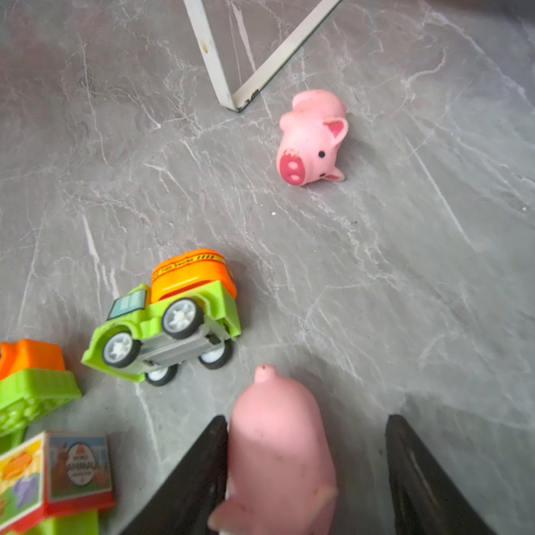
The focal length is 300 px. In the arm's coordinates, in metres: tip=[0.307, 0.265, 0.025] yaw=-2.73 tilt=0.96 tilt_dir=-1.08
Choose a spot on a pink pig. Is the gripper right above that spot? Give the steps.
Pink pig: at (278, 445)
Spot straight below the gripper: (310, 432)
Offset right in the image ≈ -0.007 m
Offset up in the image ≈ -0.003 m
Image right, in the arm's axes = (cos(yaw), sin(yaw)) = (cos(-2.73), sin(-2.73)) = (-0.916, -0.400)
Image up, in the arm's axes = (-sin(yaw), cos(yaw)) = (0.400, -0.916)
Move = offset right × image right + offset up × image up = -0.007 × (-0.916, -0.400) + (-0.003) × (0.400, -0.916) = (0.005, 0.006) m
Goal = tip + move = (0.307, 0.265) + (0.005, 0.006) = (0.312, 0.271) m
Length of the move = √(0.005² + 0.006²) = 0.008 m
Lined up (within 0.02 m)? 0.008 < 0.02, so yes
